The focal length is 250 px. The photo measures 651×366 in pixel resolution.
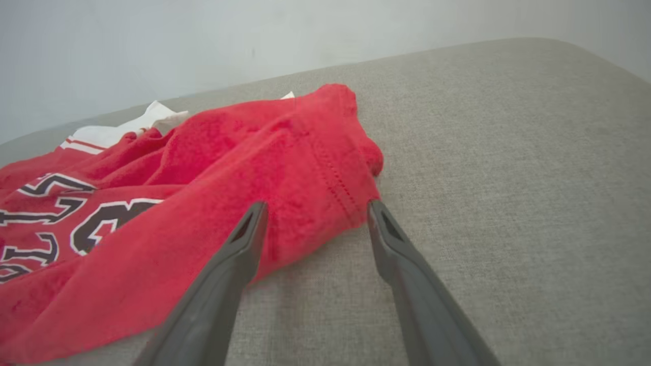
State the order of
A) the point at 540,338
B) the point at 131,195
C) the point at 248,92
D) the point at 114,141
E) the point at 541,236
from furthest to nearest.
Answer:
the point at 248,92 > the point at 114,141 > the point at 131,195 > the point at 541,236 > the point at 540,338

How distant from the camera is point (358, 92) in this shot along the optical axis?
0.261 metres

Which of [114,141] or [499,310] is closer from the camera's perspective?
[499,310]

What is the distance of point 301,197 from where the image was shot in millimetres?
127

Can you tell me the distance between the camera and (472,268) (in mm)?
124

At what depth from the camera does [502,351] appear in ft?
0.333

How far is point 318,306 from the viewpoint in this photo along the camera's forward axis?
0.126 metres

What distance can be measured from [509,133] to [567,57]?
19.7cm

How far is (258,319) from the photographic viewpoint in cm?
12.7

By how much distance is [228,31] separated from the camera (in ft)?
1.497

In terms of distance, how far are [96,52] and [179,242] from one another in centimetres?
62.4

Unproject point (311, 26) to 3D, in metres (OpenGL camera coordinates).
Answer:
(-0.028, 0.325, -0.450)

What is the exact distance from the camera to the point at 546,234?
0.128 meters

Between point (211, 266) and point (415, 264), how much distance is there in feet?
0.206

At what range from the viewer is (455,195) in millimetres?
152

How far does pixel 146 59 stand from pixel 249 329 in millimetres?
609

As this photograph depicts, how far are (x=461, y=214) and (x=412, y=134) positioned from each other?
0.081 m

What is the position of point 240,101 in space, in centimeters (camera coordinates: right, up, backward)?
(-10.5, 12.3, -29.8)

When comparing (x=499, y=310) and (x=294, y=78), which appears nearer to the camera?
(x=499, y=310)

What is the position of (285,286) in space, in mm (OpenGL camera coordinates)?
(-23, -46, -135)

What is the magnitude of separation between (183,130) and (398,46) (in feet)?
1.465

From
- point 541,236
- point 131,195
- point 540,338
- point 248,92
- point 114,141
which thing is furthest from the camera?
point 248,92
